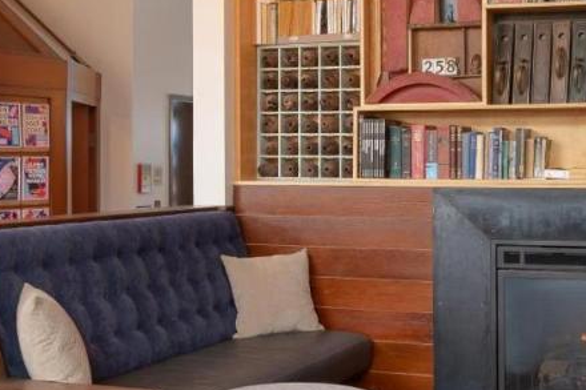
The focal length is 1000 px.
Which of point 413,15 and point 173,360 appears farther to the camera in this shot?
point 413,15

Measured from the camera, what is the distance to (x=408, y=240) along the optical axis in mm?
4611

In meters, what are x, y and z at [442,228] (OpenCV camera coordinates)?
(0.68, 0.15, 4.51)

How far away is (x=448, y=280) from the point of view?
14.8 feet

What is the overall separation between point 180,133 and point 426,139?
14.7 ft

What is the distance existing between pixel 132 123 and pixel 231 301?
3940 millimetres

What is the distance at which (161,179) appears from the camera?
8.57 metres

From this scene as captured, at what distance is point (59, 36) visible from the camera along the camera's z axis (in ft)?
27.5

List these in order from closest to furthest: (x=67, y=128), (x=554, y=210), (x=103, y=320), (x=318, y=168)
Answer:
(x=103, y=320) < (x=554, y=210) < (x=318, y=168) < (x=67, y=128)

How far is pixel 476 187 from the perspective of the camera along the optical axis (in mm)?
4487

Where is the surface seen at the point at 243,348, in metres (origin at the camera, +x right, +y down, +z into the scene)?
(-0.20, 0.62, 4.12)

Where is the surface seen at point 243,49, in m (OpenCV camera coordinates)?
(-0.25, -0.74, 5.12)

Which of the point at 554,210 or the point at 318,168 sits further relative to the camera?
the point at 318,168

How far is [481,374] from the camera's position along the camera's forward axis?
175 inches

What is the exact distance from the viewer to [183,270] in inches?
167

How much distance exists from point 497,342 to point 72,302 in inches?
75.2

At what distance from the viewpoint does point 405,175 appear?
4.83 metres

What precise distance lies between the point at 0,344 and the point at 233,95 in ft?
7.27

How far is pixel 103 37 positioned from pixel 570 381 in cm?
523

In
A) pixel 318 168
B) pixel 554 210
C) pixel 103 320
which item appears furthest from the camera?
pixel 318 168

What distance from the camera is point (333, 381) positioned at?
4133mm

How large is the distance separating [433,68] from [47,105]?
12.0 ft

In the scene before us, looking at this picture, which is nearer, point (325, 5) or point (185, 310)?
point (185, 310)
